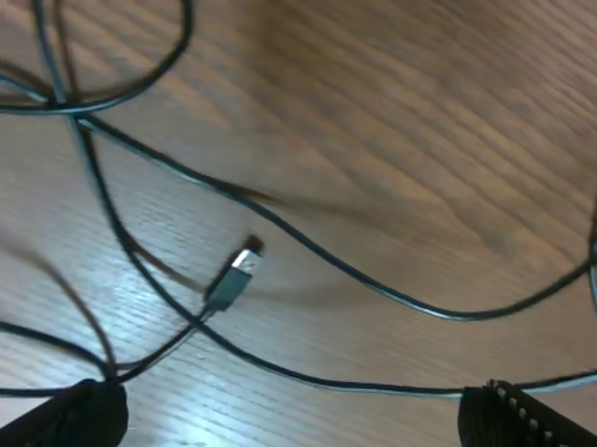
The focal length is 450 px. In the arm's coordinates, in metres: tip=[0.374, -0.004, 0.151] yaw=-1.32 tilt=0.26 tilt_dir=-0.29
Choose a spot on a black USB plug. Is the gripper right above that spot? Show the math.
Black USB plug: pixel (229, 284)
Going straight down, the gripper lands at: (254, 244)
Gap right in the picture ≈ -0.014 m
Gap up in the picture ≈ -0.020 m
Picture right, in the arm's axes = (cos(yaw), sin(yaw)) = (cos(-1.32), sin(-1.32)) = (0.248, -0.969)
Picture up, in the arm's axes = (-sin(yaw), cos(yaw)) = (0.969, 0.248)
Move = gap right × picture right + gap up × picture up = -0.014 × (0.248, -0.969) + (-0.020) × (0.969, 0.248) = (-0.023, 0.009) m
New position = tip + move = (0.374, -0.004) + (-0.023, 0.009) = (0.351, 0.005) m
Distance to move = √((-0.023)² + 0.009²) = 0.025 m
Lined up (within 0.02 m)? 0.025 ≥ 0.02, so no
